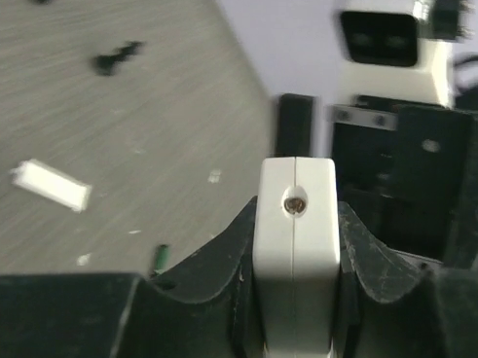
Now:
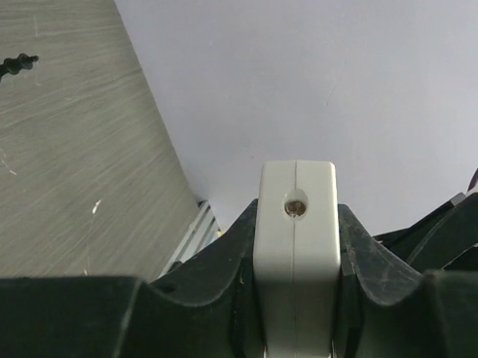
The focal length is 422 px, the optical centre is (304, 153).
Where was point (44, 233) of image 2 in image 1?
[174, 204]
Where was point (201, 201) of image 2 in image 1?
hidden
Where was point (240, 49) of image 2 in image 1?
[331, 2]
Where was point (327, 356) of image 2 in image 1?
moved
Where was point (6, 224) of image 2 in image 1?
[141, 198]
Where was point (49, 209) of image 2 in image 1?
[175, 182]
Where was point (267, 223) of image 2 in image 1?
moved
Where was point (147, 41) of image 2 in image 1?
[239, 12]
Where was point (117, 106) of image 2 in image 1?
[221, 80]
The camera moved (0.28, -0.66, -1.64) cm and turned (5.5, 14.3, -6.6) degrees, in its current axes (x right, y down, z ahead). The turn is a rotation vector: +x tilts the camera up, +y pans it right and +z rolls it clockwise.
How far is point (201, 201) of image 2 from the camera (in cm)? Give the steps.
Same point in image 1: hidden, so can't triangulate
Depth by eye: about 88.9 cm
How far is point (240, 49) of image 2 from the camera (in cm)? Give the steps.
Same point in image 1: (331, 2)
Lens distortion: small
Without the rotation = (331, 2) rotated by (-5.5, -14.3, 6.6) degrees = (240, 43)
Disparity in y = 43 - 49 = -6 px, too small to triangulate
Depth by eye: about 78.7 cm
